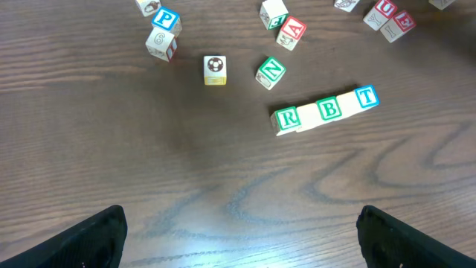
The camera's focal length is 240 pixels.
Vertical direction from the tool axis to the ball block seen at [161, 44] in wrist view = up
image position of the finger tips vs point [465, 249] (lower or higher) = higher
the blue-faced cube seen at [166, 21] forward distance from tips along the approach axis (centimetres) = 29
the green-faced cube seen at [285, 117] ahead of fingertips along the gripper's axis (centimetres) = 23
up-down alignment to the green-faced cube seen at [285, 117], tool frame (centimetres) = down 5
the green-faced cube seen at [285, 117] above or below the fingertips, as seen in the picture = above
